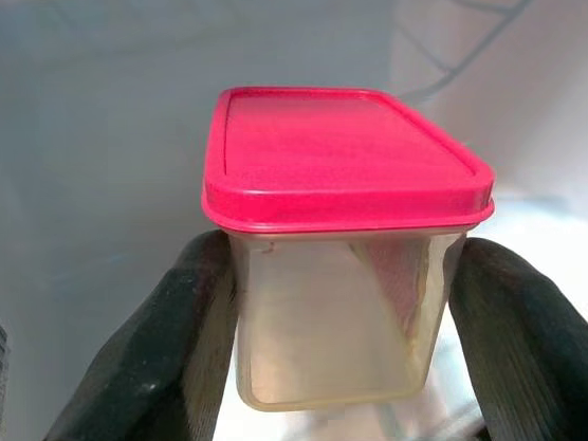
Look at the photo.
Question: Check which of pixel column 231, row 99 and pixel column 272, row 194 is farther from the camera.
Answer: pixel column 231, row 99

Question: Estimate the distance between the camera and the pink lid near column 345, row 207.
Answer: 3 inches

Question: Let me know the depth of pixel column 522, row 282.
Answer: 3 inches

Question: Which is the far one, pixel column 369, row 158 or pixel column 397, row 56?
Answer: pixel column 397, row 56

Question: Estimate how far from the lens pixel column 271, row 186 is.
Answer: 3 inches

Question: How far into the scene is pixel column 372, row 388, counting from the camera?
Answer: 5 inches

